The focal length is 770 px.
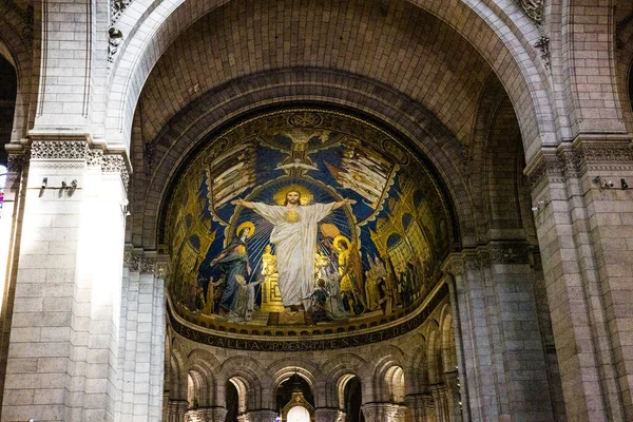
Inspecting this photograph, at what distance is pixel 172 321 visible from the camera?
70.7 ft

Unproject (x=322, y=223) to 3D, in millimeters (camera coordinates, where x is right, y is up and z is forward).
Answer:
(185, -387, 24578)

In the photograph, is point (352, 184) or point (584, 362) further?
point (352, 184)

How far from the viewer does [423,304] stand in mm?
22422

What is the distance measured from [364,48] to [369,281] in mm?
8998

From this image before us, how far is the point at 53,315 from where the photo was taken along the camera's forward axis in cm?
1066

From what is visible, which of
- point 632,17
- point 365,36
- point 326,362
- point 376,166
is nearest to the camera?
point 632,17

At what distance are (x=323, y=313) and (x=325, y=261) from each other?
1.84 m

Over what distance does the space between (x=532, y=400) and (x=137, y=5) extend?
436 inches

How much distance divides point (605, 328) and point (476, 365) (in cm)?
637

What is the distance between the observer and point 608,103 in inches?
511

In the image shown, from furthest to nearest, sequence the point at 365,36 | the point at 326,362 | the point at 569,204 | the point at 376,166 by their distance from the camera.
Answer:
1. the point at 326,362
2. the point at 376,166
3. the point at 365,36
4. the point at 569,204

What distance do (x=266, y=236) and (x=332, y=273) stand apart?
2.60m

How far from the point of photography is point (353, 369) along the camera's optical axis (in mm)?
25297

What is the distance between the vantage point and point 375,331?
82.0ft

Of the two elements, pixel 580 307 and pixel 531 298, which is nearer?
pixel 580 307

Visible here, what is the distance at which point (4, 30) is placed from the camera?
531 inches

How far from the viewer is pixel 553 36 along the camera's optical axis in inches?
533

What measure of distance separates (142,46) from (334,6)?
583 cm

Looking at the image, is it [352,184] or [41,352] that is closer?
[41,352]

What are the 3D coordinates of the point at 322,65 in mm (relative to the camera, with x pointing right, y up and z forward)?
(145, 3633, 19281)

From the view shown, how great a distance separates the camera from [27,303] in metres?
10.7

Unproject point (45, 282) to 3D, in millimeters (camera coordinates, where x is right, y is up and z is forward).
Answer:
(-3812, -1003, 10844)
